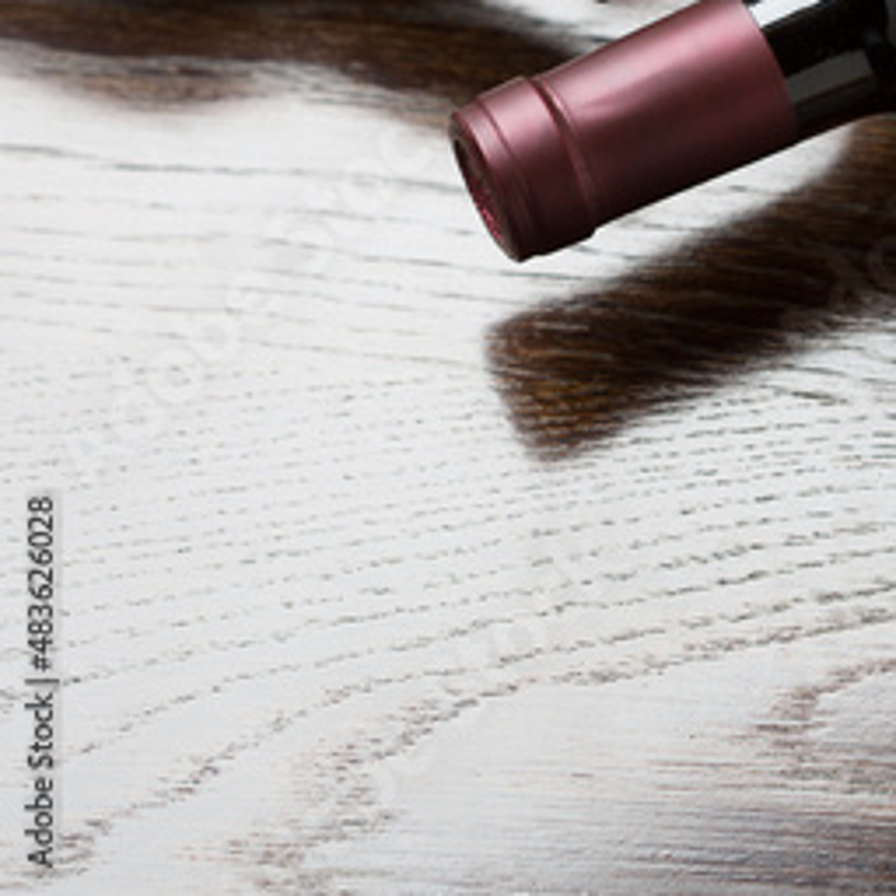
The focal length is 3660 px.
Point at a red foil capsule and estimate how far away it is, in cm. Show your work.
Location: (624, 127)
Edge pixels: (474, 194), (775, 61)
Apparent size = √((775 - 474)² + (194 - 61)²) = 329 px
True size ≈ 5.3 cm
Depth = focal length × true size / apparent size = 3660 × 5.3 / 329 = 59.0 cm
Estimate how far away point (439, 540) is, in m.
0.625
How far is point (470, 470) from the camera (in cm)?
63.0
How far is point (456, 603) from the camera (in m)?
0.619
